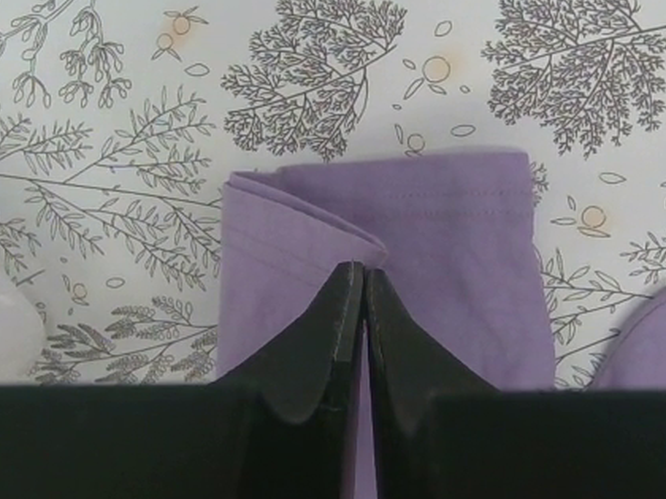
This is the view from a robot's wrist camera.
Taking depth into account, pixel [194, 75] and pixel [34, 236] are ninety-five millimetres apart.
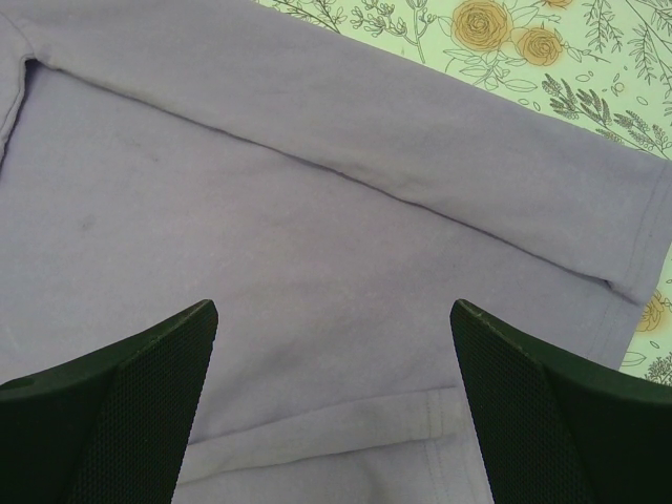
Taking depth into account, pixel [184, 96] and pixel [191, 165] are forty-seven millimetres apart.
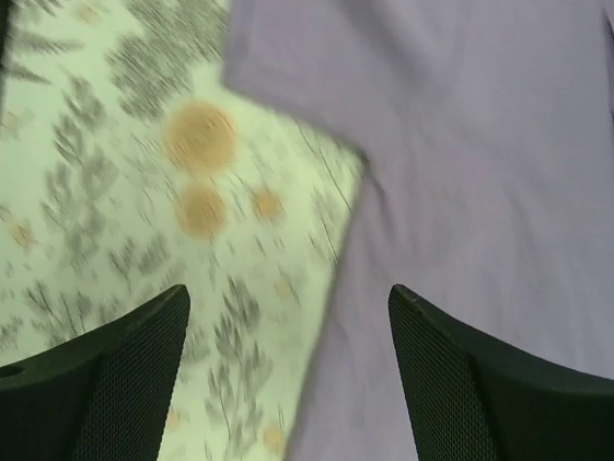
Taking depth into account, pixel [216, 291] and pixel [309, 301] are fifty-five millimetres apart.
